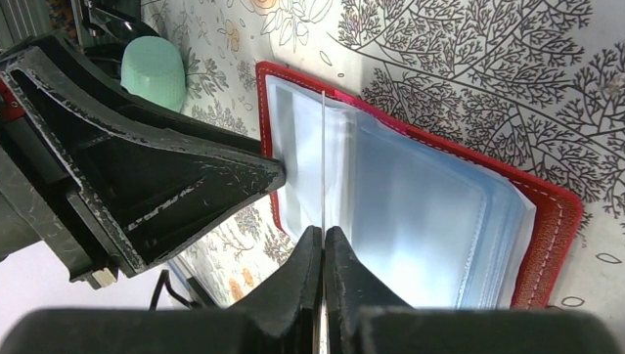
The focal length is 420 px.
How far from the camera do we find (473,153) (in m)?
0.130

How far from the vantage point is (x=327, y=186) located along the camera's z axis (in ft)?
0.624

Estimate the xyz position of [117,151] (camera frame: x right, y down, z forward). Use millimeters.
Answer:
(-82, -11, 180)

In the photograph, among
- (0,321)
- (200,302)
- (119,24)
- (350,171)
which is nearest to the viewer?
(350,171)

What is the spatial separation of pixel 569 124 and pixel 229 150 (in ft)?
0.465

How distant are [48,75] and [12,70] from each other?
1.1cm

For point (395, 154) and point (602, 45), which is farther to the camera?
point (395, 154)

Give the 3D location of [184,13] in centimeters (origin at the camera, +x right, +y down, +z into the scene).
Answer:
(-8.6, -11.0, 28.8)

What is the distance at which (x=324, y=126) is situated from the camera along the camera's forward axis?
17.9cm

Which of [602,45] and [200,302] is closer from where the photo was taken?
[602,45]

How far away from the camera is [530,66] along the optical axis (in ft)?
0.355

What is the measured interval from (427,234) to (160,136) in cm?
11.6

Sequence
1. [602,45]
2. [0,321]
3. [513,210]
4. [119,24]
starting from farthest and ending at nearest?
[0,321] → [119,24] → [513,210] → [602,45]

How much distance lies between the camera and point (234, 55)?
0.810 ft

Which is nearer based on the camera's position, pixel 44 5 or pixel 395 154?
pixel 395 154

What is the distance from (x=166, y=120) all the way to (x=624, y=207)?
188mm

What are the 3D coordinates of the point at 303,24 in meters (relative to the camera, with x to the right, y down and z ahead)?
(-0.004, -0.065, 0.183)

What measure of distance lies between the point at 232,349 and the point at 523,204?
0.106 m

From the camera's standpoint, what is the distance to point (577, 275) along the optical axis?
0.115 meters

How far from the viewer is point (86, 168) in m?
0.170

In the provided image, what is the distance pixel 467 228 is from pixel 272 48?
13.1cm

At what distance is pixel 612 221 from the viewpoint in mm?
103

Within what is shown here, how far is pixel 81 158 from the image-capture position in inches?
6.67
